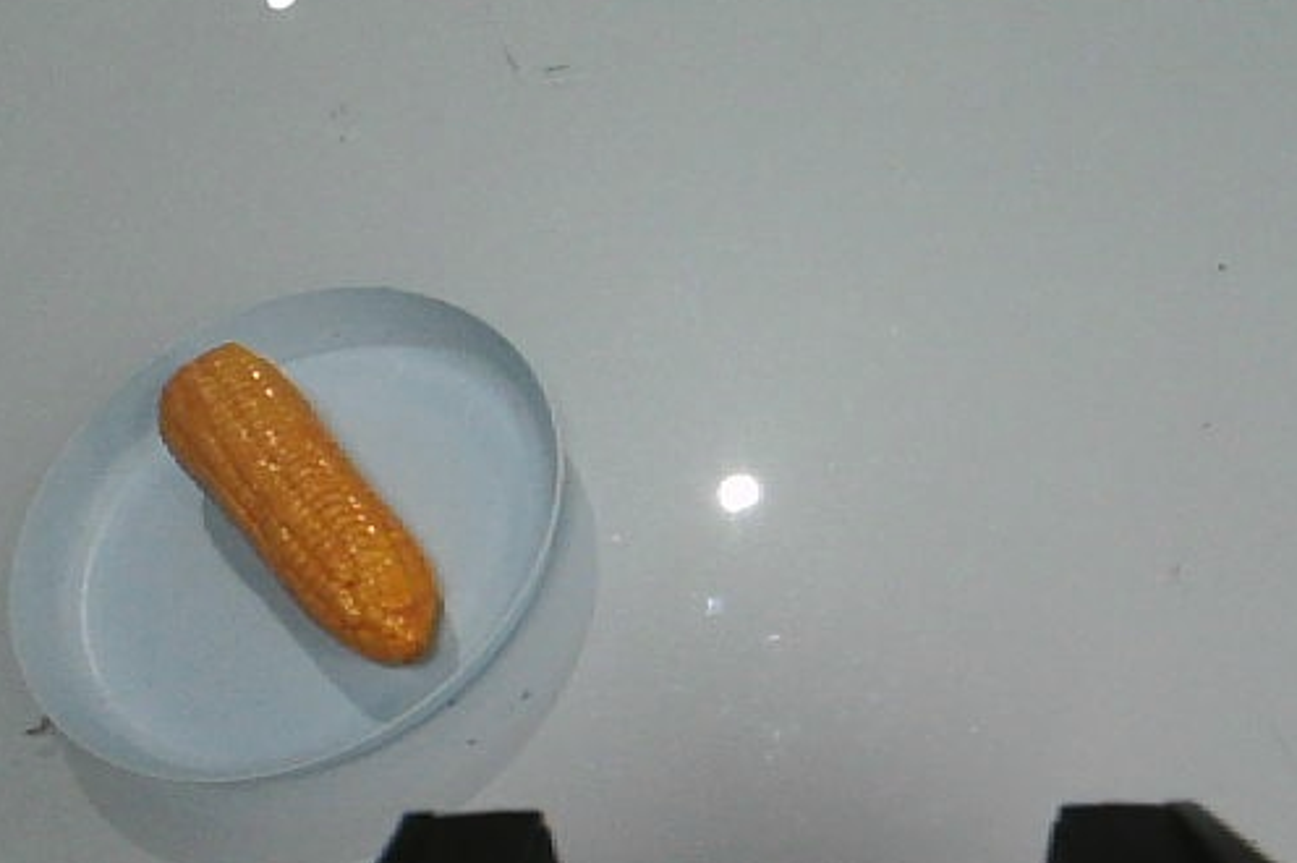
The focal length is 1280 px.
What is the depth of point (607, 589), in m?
0.408
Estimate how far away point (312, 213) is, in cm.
51.1
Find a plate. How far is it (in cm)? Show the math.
Location: (160, 647)
Endpoints: (28, 677), (547, 402)
Size in pixels = √((547 - 28)² + (677 - 402)²) = 587 px
True size ≈ 18.2 cm
Distance = focal length · true size / size in pixels = 1280 · 18.2 / 587 = 39.7 cm
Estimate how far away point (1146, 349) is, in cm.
42.2
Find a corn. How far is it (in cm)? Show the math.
Location: (236, 419)
Endpoints: (256, 550), (354, 467)
Size in pixels = √((354 - 256)² + (550 - 467)²) = 128 px
True size ≈ 3.8 cm
Distance = focal length · true size / size in pixels = 1280 · 3.8 / 128 = 38.0 cm
